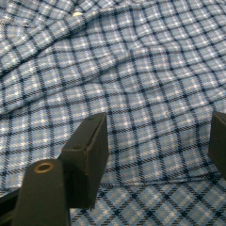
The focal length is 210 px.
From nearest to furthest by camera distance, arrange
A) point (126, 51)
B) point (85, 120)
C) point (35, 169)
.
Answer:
point (35, 169) < point (85, 120) < point (126, 51)

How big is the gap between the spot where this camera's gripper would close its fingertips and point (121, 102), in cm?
2.5

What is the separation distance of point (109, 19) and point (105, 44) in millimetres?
19

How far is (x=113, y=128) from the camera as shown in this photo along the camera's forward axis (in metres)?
0.114

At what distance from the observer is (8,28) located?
13.1 centimetres

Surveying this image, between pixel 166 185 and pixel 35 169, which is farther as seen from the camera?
pixel 166 185

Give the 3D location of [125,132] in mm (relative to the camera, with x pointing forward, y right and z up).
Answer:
(112, 7, -11)

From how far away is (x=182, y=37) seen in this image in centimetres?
13.6

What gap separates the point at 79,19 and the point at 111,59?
1.28 inches

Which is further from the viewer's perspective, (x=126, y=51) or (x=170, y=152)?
(x=126, y=51)

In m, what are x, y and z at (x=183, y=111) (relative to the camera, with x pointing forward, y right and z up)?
(0.112, 0.040, 0.001)

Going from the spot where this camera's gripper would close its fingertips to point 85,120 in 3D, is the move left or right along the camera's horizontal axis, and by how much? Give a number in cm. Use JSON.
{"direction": "left", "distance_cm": 3.6}

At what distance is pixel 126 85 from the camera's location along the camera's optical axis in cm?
12.4

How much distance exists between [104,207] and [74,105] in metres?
0.057

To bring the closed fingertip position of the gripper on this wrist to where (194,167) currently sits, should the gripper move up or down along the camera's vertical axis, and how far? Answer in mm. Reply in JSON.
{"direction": "down", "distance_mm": 21}

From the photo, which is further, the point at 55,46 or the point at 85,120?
the point at 55,46

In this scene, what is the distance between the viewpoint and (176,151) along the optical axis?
104 mm

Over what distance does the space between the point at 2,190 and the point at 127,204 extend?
6.1 centimetres

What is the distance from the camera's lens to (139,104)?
119mm

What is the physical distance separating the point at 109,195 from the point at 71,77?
0.067 meters

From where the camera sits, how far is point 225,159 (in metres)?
0.075

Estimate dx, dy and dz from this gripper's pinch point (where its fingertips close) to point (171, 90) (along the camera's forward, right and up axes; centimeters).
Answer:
(0.9, 1.1, 2.0)

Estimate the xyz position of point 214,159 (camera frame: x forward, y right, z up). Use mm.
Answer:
(96, 50, -23)

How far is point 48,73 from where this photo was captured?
0.395 ft

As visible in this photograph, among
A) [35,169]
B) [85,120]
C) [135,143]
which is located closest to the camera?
[35,169]

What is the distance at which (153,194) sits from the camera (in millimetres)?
98

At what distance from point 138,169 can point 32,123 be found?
0.209 ft
